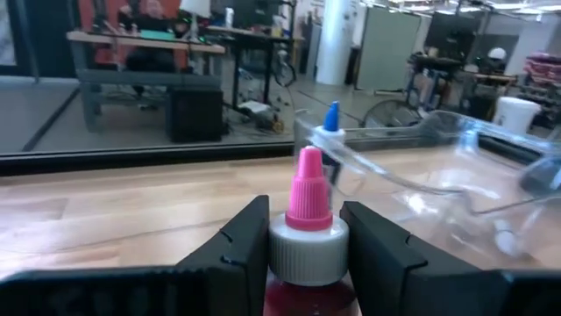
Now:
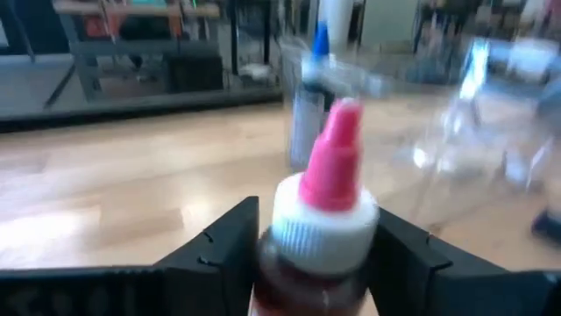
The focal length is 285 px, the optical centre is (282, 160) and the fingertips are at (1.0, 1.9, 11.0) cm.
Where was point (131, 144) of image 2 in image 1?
[141, 192]
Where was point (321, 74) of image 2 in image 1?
[330, 148]
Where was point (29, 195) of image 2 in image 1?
[45, 243]
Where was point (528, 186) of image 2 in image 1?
[517, 256]
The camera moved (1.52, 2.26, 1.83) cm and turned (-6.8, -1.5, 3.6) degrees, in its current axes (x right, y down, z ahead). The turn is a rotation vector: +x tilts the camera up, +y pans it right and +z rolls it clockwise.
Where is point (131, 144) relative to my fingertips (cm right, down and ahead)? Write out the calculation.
Same point in image 1: (141, 192)
Lens distortion: small
Corrected for the turn = (141, 192) rotated by (6.8, 1.5, -3.6) degrees = (152, 166)
Disparity in y = 166 - 144 = 22 px
Pixels from centre = 166 - 160 = 6 px
Depth = (focal length * move down - pixels from centre * move ahead) / disparity = (285 * 2.26 - 6 * 1.83) / 22 = (644.1 - 10.98) / 22 = 633.12 / 22 = 28.8 cm
Right of the camera ~ -15.4 cm
Down from the camera ~ -1.7 cm
From the fingertips = (right, down, depth) - fingertips = (-15.4, -1.7, 28.8) - (1.0, 1.9, 11.0) = (-16.4, -3.6, 17.8) cm
Between the fingers? no
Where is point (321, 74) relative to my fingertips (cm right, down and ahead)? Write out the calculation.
Same point in image 1: (330, 148)
Lens distortion: small
Corrected for the turn = (330, 148) rotated by (6.8, 1.5, -3.6) degrees = (336, 110)
Disparity in y = 110 - 74 = 36 px
Pixels from centre = 110 - 160 = -50 px
Depth = (focal length * move down - pixels from centre * move ahead) / disparity = (285 * 2.26 - (-50) * 1.83) / 36 = (644.1 - (-91.5)) / 36 = 735.6 / 36 = 20.4 cm
Right of the camera = (x - centre x) * depth / focal length = (321 - 282) * 20.4 / 285 = 2.8 cm
Down from the camera = (y - centre y) * depth / focal length = (74 - 160) * 20.4 / 285 = -6.2 cm
From the fingertips = (right, down, depth) - fingertips = (2.8, -6.2, 20.4) - (1.0, 1.9, 11.0) = (1.8, -8.1, 9.4) cm
Between the fingers? no
